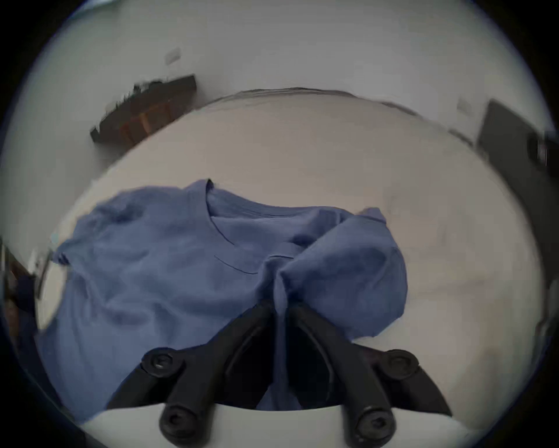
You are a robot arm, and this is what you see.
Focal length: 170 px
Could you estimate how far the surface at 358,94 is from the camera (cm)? 75.9 cm.
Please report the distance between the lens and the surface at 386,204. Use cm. 16.8 cm.
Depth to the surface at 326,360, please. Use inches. 1.9 in.
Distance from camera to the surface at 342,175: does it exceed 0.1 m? Yes.
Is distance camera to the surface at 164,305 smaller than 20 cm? Yes.
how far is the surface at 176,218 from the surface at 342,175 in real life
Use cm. 20.5 cm.
